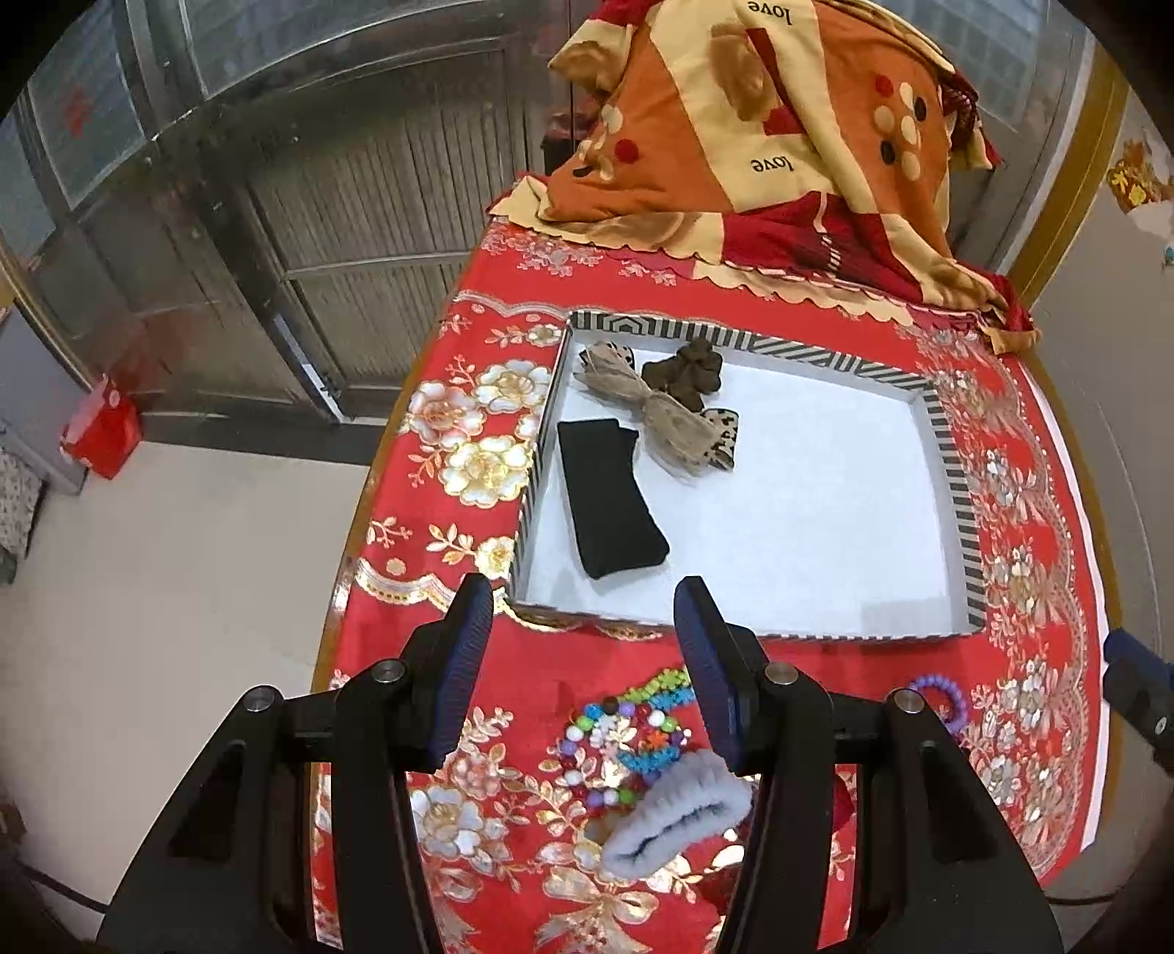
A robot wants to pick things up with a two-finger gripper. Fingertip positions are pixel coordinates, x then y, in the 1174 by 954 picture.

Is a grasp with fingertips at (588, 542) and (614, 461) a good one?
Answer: No

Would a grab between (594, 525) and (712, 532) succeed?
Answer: No

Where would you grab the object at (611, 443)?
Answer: [[552, 509], [650, 495]]

